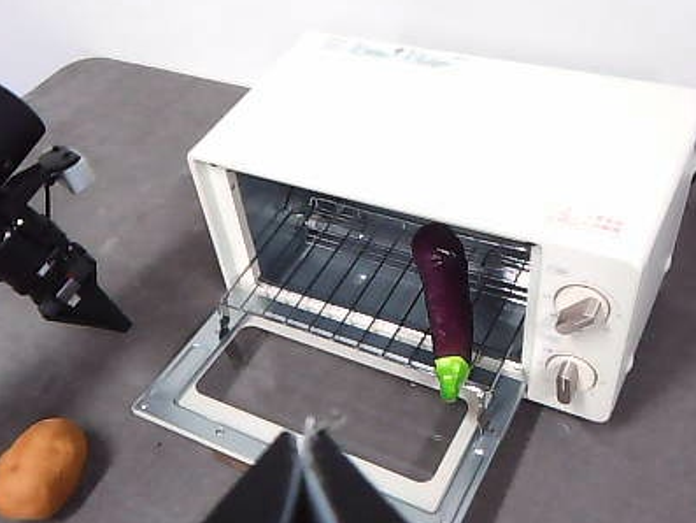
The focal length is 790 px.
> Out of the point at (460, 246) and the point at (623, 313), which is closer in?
The point at (623, 313) is in front.
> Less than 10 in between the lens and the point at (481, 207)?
No
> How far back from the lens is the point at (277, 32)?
I'd estimate 40.0 in.
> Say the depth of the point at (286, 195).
Close to 30.6 in.
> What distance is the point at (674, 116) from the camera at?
Around 24.4 in.
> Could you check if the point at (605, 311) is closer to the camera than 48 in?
Yes
